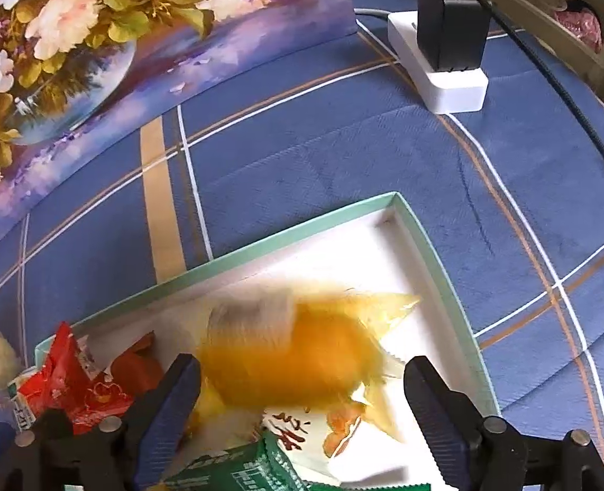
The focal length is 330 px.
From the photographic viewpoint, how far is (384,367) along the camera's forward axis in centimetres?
14.2

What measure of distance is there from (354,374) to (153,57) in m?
0.288

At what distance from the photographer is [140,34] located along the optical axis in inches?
8.21

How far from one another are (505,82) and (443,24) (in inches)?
4.12

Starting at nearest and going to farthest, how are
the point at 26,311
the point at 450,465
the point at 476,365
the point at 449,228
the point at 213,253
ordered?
the point at 450,465 < the point at 476,365 < the point at 449,228 < the point at 213,253 < the point at 26,311

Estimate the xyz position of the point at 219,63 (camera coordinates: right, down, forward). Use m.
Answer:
(-0.074, -0.167, 0.258)

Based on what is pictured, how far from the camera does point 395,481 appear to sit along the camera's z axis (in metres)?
0.134

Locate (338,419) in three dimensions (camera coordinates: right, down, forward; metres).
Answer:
(0.017, 0.081, 0.136)

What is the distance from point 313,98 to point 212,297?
169mm

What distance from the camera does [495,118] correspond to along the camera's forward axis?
20.2cm

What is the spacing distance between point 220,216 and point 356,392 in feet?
0.469

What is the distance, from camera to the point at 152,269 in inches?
8.45

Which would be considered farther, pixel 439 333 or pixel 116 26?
pixel 116 26

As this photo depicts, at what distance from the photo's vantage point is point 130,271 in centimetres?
21.9

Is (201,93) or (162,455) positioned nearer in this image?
(162,455)

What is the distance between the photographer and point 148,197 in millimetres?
240

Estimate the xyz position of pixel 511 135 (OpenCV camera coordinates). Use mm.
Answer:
(154, -84, 195)

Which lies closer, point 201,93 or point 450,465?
point 450,465

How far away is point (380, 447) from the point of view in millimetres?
144

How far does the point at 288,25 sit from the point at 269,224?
19.1 cm

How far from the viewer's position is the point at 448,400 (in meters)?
0.078

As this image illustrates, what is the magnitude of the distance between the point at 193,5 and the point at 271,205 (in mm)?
189

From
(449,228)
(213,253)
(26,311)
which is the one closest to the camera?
(449,228)
